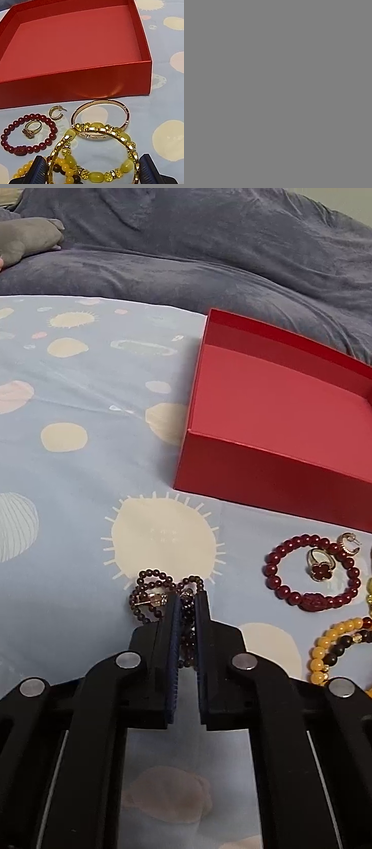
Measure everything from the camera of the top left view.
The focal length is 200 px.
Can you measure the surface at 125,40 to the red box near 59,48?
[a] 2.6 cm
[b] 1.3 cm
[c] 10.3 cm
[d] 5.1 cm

c

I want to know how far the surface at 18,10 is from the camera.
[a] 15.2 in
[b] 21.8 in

a

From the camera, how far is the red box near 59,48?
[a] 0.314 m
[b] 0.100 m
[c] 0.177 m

a

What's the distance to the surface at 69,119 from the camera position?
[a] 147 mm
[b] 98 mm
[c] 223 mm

c

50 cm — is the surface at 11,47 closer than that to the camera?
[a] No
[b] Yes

b

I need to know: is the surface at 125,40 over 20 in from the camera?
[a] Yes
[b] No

b

